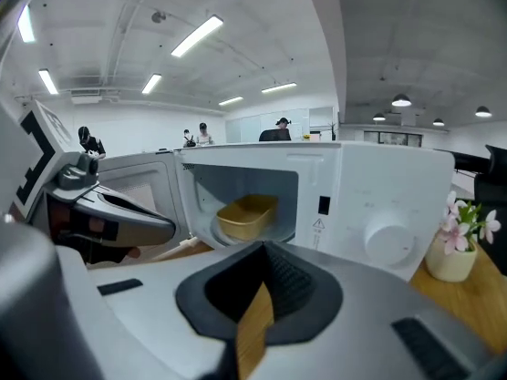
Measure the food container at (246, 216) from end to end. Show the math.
Real span ≈ 14.9 cm
Edges: (222, 231), (277, 203)
Span in the image = √((277 − 222)² + (231 − 203)²) = 62 px
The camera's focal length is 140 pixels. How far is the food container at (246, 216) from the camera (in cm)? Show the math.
Distance = focal length × real span ÷ span in the image = 140 × 14.9 ÷ 62 = 33.6 cm
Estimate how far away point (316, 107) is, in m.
4.556
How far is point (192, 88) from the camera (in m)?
4.810
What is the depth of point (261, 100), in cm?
552.4
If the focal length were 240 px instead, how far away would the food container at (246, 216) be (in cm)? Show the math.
Distance = focal length × real span ÷ span in the image = 240 × 14.9 ÷ 62 = 57.7 cm
